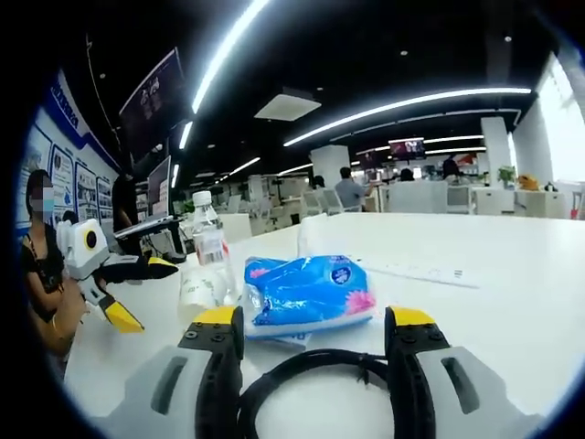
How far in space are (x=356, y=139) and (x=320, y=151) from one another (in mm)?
1135

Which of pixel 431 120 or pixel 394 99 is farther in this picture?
pixel 431 120

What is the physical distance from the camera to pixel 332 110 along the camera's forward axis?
385.6cm

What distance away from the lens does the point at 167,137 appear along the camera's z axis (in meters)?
0.617

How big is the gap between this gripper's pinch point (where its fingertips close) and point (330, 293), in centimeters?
5.3

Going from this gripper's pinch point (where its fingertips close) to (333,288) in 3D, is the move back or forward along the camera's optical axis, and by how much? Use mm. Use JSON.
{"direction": "forward", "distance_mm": 54}

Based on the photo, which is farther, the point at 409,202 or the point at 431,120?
the point at 431,120

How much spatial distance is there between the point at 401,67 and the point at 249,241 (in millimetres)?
3489

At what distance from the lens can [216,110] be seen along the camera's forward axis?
9.591 feet

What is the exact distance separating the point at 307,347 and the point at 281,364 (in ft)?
0.174

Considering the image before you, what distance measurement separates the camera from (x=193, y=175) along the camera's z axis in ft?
15.237

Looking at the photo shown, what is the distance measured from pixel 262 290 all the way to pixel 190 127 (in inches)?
165.76

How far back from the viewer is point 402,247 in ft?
1.415

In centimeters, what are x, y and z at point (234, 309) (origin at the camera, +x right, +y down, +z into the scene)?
(-4.2, 4.8, 9.4)

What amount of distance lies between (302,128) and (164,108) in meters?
4.530

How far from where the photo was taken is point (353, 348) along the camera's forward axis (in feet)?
0.537

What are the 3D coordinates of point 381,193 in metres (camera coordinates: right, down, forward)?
(1.407, -0.589, 3.689)

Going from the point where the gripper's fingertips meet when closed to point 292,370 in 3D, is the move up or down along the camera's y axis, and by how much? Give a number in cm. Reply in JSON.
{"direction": "down", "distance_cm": 6.8}

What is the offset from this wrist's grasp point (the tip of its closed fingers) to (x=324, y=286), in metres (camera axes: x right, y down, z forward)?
(0.002, 0.006, 0.053)

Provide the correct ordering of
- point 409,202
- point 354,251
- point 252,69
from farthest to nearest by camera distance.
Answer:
point 252,69
point 409,202
point 354,251

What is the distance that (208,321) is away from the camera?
7.7cm

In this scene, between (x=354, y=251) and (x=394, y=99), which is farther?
(x=394, y=99)

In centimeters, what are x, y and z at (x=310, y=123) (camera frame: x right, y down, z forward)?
(-2.5, -247.8, 442.7)

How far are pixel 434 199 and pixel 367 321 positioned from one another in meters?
1.361

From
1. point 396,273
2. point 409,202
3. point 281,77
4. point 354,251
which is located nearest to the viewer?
point 396,273

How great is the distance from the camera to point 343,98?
3.365 meters

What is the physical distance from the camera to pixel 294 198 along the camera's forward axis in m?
5.144
